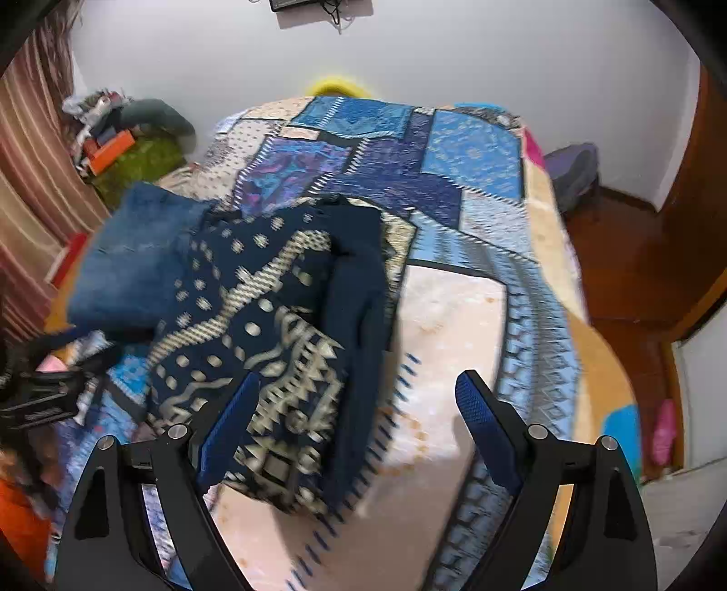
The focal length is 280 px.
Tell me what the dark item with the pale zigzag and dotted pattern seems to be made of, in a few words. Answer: Woven fabric
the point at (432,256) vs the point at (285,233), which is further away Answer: point at (432,256)
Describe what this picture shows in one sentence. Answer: A gripper with two dark jaws reaches over a bed with a patchwork cover, where a dark blue patterned cloth item and a plain blue one are lying.
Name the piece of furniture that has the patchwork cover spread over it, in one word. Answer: Bed
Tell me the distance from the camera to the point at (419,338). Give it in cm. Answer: 21.4
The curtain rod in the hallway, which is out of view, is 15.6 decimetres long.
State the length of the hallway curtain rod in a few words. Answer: 15.6 decimetres
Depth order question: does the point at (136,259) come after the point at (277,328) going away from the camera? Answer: Yes.
